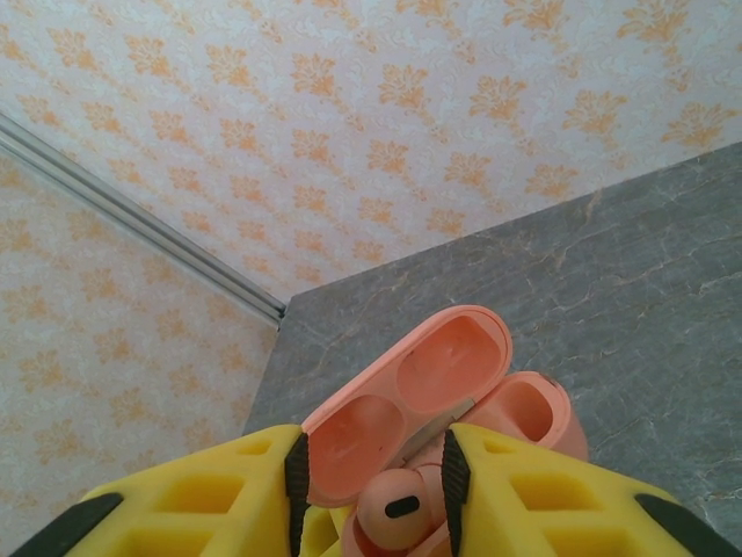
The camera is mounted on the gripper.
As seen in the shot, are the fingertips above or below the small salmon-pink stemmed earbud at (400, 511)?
above
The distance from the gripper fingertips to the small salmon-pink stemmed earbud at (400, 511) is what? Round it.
2 cm
